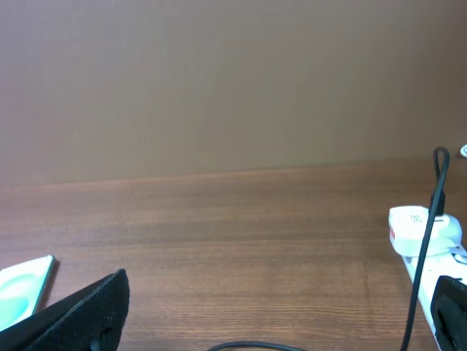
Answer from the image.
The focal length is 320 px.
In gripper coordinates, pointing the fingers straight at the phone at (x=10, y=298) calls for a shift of 13 inches to the left and 8 inches down.
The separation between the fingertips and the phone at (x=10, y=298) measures 17 inches.
